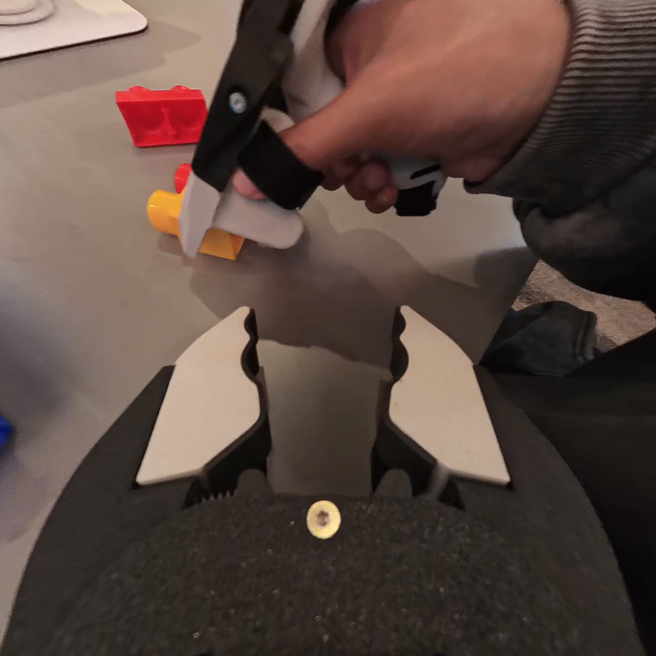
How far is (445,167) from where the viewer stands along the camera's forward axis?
14.1 centimetres

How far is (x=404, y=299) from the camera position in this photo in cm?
20.8

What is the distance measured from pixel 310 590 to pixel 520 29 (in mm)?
161

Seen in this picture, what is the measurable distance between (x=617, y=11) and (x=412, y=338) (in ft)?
0.410

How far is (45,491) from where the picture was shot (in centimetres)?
12.7

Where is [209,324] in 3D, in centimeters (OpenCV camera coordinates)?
(-7.5, -0.3, 17.6)

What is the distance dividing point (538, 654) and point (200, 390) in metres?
0.082

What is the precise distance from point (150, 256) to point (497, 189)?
212 mm

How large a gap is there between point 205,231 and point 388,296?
12.9 centimetres

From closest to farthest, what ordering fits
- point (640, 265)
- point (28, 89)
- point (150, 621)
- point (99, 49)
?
point (150, 621), point (640, 265), point (28, 89), point (99, 49)

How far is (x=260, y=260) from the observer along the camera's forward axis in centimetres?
20.3

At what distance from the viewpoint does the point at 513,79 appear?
0.094 metres

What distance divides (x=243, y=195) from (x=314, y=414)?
12.4 cm

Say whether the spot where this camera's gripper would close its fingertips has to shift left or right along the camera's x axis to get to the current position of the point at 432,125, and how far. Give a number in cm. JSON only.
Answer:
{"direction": "right", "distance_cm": 4.1}

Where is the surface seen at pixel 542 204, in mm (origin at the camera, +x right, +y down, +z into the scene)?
(110, -64, 141)

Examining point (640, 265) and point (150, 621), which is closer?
point (150, 621)

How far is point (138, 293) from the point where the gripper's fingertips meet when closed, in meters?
0.126

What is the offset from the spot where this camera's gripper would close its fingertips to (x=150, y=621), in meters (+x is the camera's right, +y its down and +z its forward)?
(-0.024, 0.051, -0.105)

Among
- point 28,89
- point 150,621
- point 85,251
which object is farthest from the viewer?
point 28,89

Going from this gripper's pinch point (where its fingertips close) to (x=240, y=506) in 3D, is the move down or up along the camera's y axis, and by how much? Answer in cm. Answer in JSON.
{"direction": "down", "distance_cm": 4.2}

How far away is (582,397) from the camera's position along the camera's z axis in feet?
0.577

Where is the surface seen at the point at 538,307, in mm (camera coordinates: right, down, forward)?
(254, -25, 332)

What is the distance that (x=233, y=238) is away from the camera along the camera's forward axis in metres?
0.186

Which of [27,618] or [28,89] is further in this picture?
[28,89]

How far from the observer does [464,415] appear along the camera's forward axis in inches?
2.86

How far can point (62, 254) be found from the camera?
179 millimetres
